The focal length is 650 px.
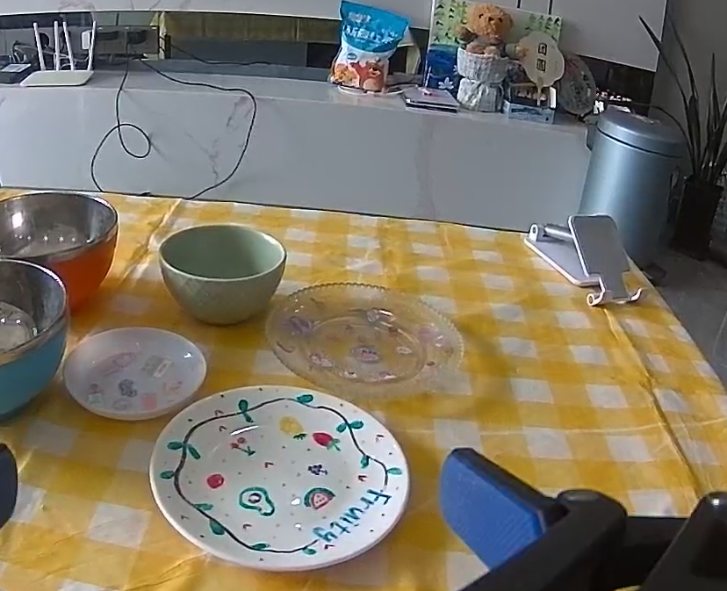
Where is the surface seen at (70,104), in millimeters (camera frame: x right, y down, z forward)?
(-729, -495, 1507)

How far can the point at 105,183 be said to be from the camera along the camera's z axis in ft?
5.284

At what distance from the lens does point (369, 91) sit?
1676mm

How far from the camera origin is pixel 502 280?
1.973 ft

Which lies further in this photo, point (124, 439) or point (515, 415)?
point (515, 415)

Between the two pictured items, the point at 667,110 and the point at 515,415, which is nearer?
the point at 515,415

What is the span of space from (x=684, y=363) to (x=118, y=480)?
1.484 ft

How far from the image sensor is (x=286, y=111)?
61.41 inches

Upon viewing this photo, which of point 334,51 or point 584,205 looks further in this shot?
point 334,51

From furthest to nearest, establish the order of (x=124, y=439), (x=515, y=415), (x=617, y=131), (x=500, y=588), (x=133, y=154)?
1. (x=133, y=154)
2. (x=617, y=131)
3. (x=515, y=415)
4. (x=124, y=439)
5. (x=500, y=588)

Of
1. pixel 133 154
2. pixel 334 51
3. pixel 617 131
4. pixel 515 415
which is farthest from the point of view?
pixel 334 51

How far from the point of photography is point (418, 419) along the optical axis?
0.414m

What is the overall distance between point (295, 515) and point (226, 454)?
0.193 feet

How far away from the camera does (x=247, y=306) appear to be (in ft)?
1.511

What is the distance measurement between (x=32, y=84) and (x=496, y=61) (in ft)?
3.994

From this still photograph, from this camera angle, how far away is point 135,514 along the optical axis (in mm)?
312

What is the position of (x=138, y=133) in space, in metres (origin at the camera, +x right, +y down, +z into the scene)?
(-0.558, -0.414, 1.557)

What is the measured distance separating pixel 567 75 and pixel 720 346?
0.833 meters

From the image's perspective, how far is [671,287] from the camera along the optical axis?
158.5 cm

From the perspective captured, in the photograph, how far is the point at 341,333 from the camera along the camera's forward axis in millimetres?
485

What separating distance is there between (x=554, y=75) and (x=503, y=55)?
15.6cm

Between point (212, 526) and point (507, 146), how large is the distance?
1.483m

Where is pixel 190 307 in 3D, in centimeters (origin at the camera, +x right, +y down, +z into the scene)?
(-12.2, 0.9, 45.6)
